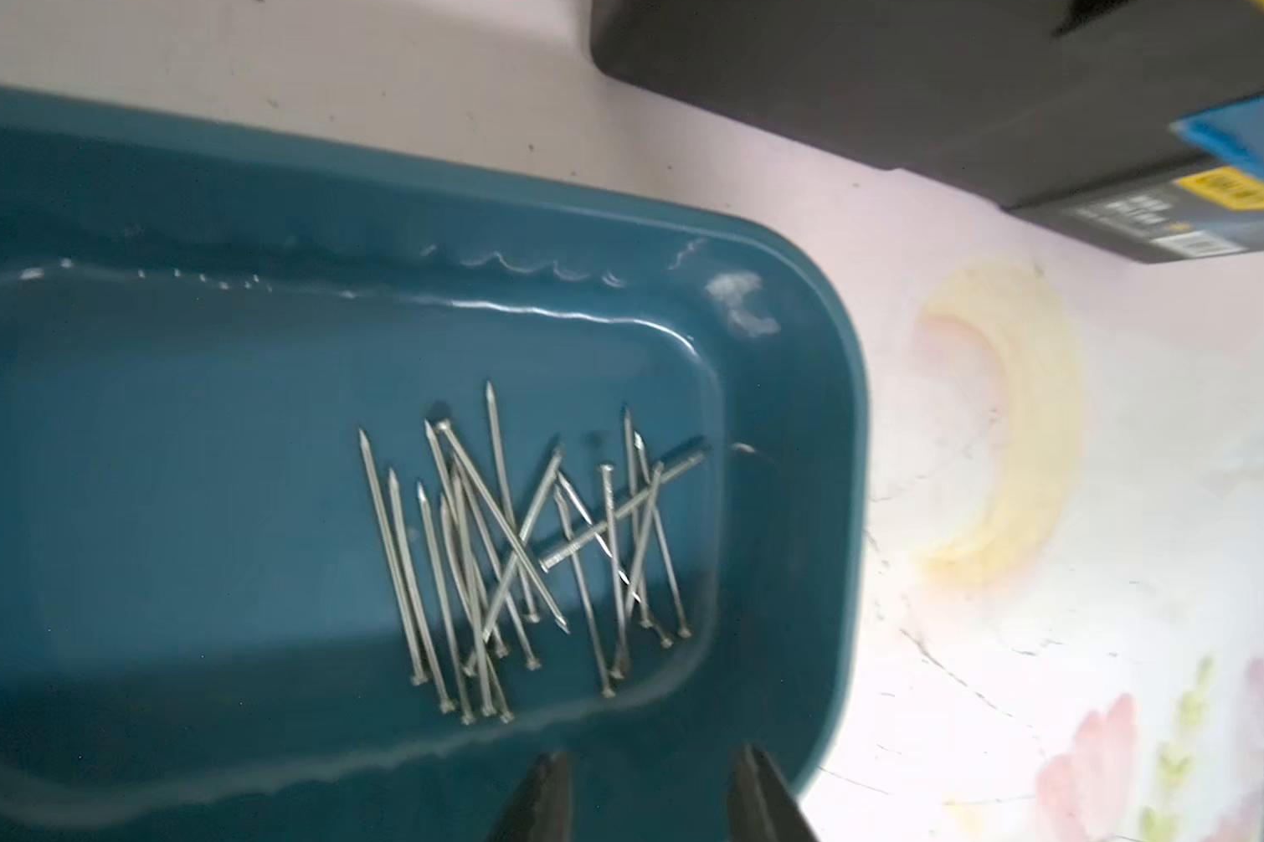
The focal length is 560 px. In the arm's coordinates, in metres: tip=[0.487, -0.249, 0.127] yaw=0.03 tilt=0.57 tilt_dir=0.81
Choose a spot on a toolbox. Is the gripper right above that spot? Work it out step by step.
Toolbox: pixel (859, 81)
Going straight down, the gripper lands at: (524, 603)
Gap right in the image ≈ 0.088 m
Gap up in the image ≈ 0.147 m
Image right, in the arm's axes = (cos(yaw), sin(yaw)) = (cos(0.03), sin(0.03)) = (1.000, 0.030)
Image up, in the arm's axes = (-sin(yaw), cos(yaw)) = (-0.030, 1.000)
Move = gap right × image right + gap up × image up = 0.088 × (1.000, 0.030) + 0.147 × (-0.030, 1.000) = (0.084, 0.150) m
Goal = tip + move = (0.487, -0.249) + (0.084, 0.150) = (0.571, -0.099) m
Distance to move = √(0.084² + 0.150²) = 0.172 m
Lined up (within 0.02 m)? 0.172 ≥ 0.02, so no
